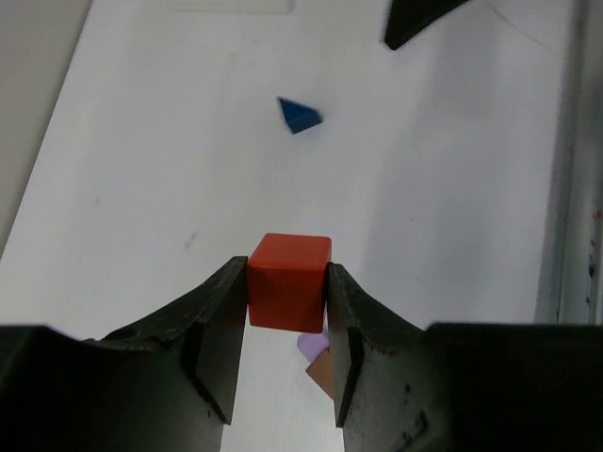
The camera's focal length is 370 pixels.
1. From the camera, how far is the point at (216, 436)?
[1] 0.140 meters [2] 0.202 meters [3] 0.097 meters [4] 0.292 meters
3
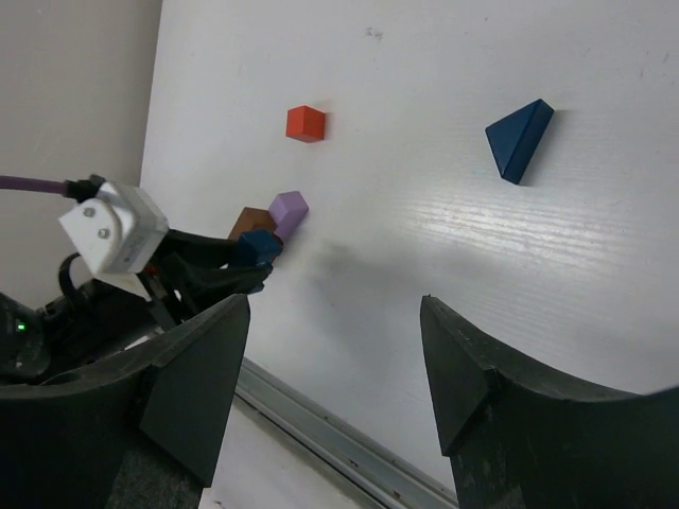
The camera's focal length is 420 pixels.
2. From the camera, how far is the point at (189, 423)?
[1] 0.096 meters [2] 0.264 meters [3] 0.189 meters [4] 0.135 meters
1
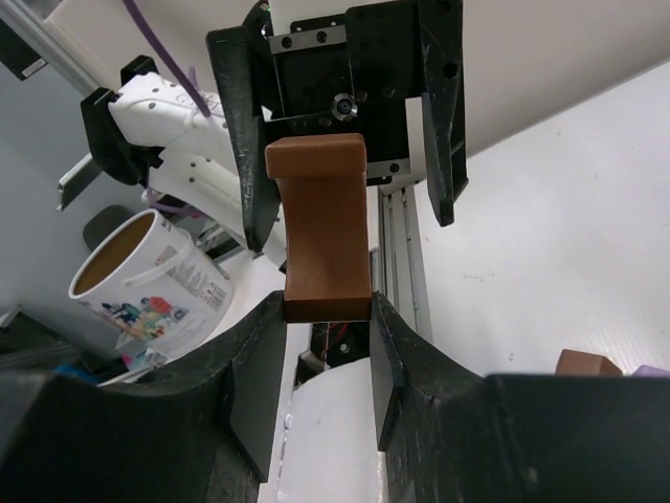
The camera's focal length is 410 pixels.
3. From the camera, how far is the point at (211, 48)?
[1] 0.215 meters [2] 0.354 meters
1
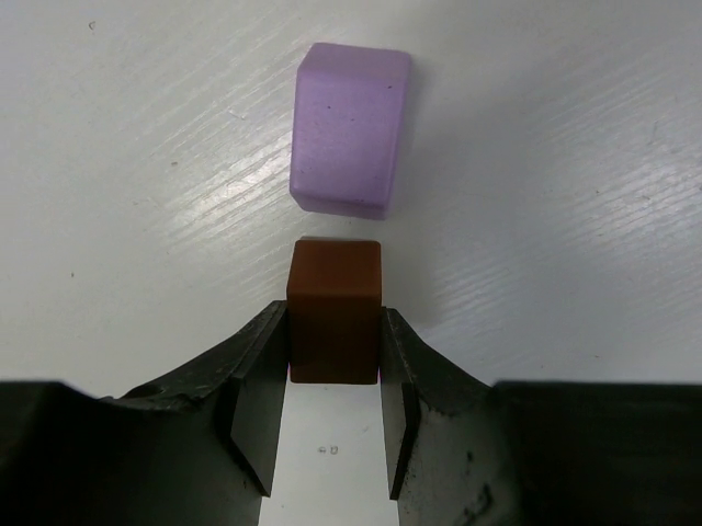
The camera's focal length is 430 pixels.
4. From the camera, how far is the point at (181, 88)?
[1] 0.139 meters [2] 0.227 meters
1
